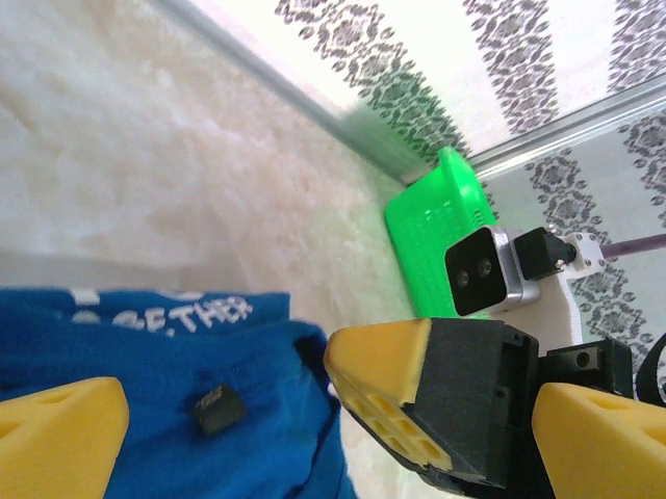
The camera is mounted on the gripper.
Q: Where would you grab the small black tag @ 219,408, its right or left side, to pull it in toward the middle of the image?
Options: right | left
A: right
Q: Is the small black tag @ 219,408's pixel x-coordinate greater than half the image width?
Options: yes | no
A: no
